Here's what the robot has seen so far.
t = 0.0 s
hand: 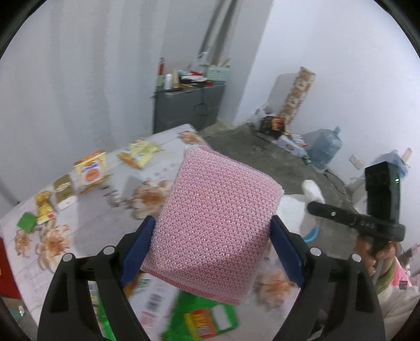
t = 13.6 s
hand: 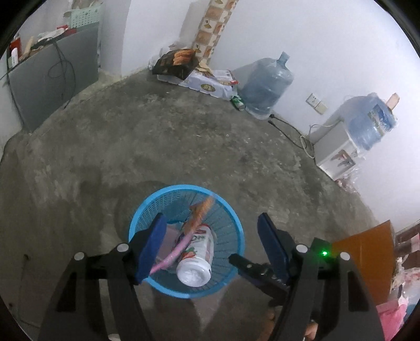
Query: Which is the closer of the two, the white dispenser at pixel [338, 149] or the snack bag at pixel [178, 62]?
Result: the snack bag
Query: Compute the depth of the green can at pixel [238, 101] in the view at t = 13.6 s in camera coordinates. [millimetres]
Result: 962 mm
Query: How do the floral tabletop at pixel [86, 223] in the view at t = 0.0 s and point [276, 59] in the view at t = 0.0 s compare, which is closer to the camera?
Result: the floral tabletop at pixel [86, 223] in the view at t = 0.0 s
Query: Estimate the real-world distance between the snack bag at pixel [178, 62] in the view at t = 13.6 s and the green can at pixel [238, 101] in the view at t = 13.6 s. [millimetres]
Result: 451 mm
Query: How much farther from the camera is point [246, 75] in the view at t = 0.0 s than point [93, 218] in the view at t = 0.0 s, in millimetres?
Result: 830 mm
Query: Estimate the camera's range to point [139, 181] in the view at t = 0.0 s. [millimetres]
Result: 354 mm
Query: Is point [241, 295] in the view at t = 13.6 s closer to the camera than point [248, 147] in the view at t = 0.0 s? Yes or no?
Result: yes
